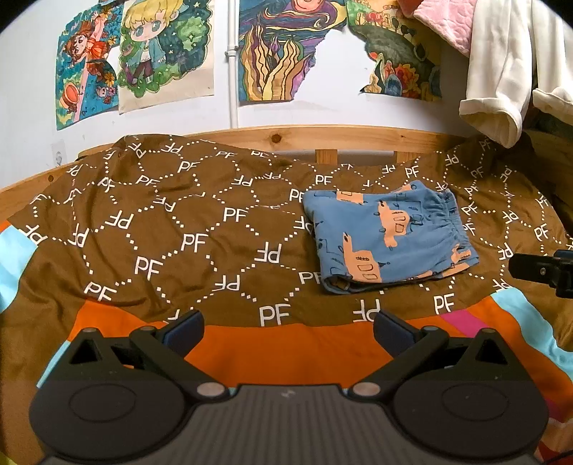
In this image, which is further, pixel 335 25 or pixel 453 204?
pixel 335 25

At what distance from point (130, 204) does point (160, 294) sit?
0.128 m

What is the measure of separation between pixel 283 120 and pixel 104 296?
52.4 cm

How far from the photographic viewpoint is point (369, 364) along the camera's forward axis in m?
0.215

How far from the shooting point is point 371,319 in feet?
0.878

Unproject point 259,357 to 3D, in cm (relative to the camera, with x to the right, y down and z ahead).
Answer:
(-2.7, 10.0, 22.6)

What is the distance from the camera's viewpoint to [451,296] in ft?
0.916

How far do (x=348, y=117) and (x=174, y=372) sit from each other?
2.106 feet

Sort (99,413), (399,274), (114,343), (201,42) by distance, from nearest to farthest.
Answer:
(99,413) → (114,343) → (399,274) → (201,42)

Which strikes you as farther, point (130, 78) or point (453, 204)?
point (130, 78)

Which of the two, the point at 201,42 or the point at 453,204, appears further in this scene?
the point at 201,42

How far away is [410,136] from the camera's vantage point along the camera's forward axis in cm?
53.1

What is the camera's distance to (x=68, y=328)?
17.4 centimetres

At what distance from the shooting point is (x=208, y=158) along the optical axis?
1.387 ft

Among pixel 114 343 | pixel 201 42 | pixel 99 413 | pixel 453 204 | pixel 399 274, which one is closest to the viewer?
pixel 99 413

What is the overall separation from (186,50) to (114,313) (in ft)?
1.949

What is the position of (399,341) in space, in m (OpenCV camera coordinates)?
(0.052, 0.044, 0.112)

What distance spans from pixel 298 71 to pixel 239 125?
0.192 m

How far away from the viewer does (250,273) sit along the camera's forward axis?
0.326m

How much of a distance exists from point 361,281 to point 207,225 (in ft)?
0.678

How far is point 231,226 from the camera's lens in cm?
34.8

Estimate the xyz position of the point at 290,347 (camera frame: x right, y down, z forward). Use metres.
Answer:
(0.002, 0.093, 0.236)

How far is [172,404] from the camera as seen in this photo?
0.155 feet
